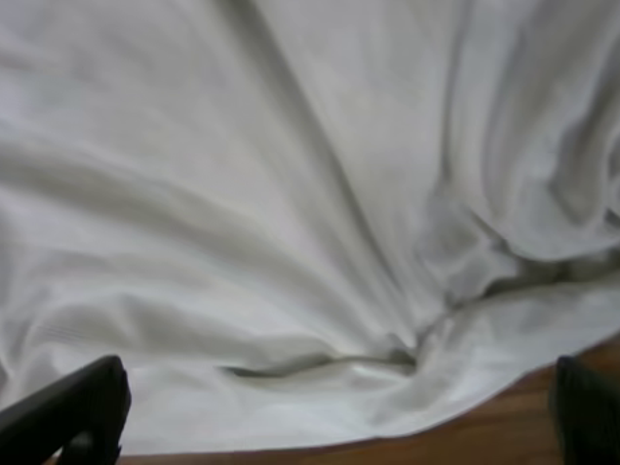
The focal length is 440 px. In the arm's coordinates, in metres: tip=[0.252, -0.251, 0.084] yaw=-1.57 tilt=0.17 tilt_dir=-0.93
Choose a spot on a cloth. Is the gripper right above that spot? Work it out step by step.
Cloth: at (334, 194)
Spot straight below the gripper: (310, 226)
Offset right in the picture ≈ 0.009 m
Offset up in the picture ≈ 0.014 m
Picture right, in the arm's axes = (cos(yaw), sin(yaw)) = (cos(-1.57), sin(-1.57)) = (0.001, -1.000)
Picture up, in the arm's axes = (-sin(yaw), cos(yaw)) = (1.000, 0.001)
Move = offset right × picture right + offset up × picture up = 0.009 × (0.001, -1.000) + 0.014 × (1.000, 0.001) = (0.014, -0.009) m
New position = tip + move = (0.252, -0.251) + (0.014, -0.009) = (0.266, -0.260) m
Distance to move = √(0.014² + (-0.009)²) = 0.017 m
Lined up (within 0.02 m)? 0.017 < 0.02, so yes
